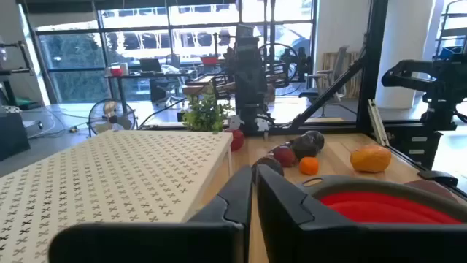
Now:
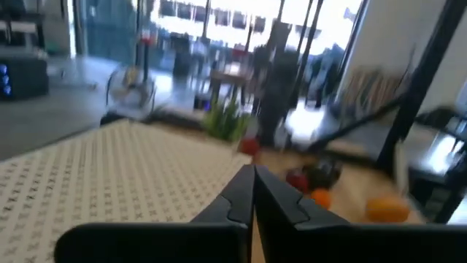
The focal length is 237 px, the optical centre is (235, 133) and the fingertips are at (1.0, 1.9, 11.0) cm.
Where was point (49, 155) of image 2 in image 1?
[43, 165]
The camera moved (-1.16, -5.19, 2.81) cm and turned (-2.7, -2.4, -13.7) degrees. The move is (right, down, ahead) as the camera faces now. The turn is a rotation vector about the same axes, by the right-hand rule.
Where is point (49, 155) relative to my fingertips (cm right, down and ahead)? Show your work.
Same point in image 1: (43, 165)
Lens distortion: small
Corrected for the turn = (43, 165) rotated by (2.7, 2.4, 13.7) degrees = (58, 109)
Disparity in y = 109 - 155 = -46 px
Pixels from centre = 109 - 133 = -24 px
Depth = (focal length * move down - pixels from centre * move ahead) / disparity = (237 * (-5.19) - (-24) * 2.81) / (-46) = (-1230.03 - (-67.44)) / (-46) = -1162.59 / (-46) = 25.3 cm
Right of the camera: about -20.1 cm
Down from the camera: about 2.3 cm
Offset = (right, down, depth) - fingertips = (-20.1, 2.3, 25.3) - (1.0, 1.9, 11.0) = (-21.1, 0.4, 14.3) cm
If I closed now, would that point be between the fingertips? no
